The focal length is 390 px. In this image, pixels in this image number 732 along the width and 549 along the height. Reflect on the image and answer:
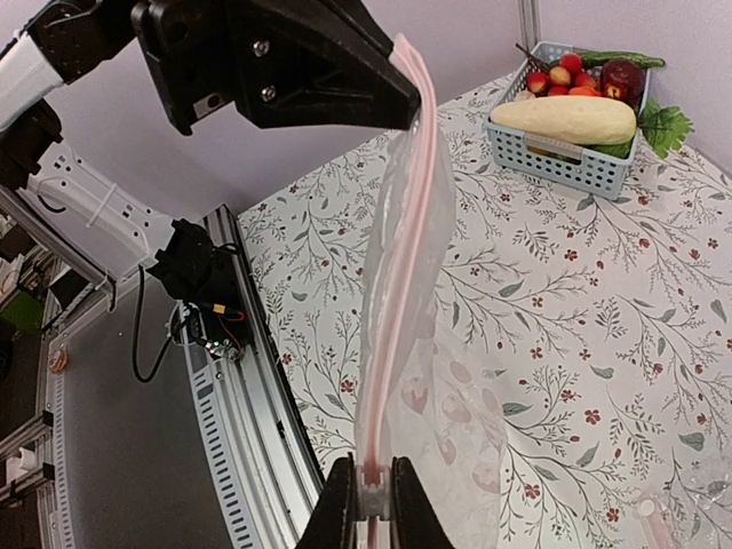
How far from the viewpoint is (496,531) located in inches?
11.87

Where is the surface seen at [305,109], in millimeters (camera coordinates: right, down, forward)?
(-23, -62, 138)

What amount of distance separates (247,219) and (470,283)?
0.40 m

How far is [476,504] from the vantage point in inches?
12.23

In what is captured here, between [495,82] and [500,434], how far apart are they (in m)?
0.63

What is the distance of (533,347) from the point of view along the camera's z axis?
1.289 feet

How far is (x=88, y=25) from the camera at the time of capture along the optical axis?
5.96 inches

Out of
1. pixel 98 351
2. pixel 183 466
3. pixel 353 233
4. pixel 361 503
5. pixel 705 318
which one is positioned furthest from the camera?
pixel 98 351

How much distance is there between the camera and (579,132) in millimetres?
417

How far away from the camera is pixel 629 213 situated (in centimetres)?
43.7

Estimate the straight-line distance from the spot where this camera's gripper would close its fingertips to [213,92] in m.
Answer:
0.15

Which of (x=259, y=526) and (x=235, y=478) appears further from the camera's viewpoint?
(x=235, y=478)

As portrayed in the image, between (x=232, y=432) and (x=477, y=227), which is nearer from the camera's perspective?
(x=232, y=432)

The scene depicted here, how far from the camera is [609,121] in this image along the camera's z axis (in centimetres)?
39.5

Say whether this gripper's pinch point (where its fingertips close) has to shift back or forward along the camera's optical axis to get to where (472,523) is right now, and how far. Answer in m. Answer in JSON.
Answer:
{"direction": "forward", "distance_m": 0.209}

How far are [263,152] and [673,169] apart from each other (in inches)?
27.17

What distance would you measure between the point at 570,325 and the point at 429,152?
0.37m

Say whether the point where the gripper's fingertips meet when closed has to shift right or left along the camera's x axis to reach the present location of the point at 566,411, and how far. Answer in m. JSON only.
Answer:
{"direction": "right", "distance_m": 0.201}

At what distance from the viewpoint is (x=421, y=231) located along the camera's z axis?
99mm

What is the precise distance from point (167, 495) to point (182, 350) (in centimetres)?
21.9

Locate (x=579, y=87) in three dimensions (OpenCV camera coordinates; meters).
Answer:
(0.315, -0.275, 0.476)

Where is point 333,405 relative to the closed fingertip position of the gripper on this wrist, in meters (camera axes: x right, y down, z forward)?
(-0.040, 0.099, 0.334)

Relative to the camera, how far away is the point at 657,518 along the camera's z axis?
9.83 inches

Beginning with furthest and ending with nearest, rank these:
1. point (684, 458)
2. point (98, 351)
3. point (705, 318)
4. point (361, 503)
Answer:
point (98, 351)
point (705, 318)
point (684, 458)
point (361, 503)

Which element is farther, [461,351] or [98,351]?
[98,351]

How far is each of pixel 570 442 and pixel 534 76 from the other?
532 mm

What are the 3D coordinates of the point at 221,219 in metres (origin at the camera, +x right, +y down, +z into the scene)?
(-0.269, -0.099, 0.682)
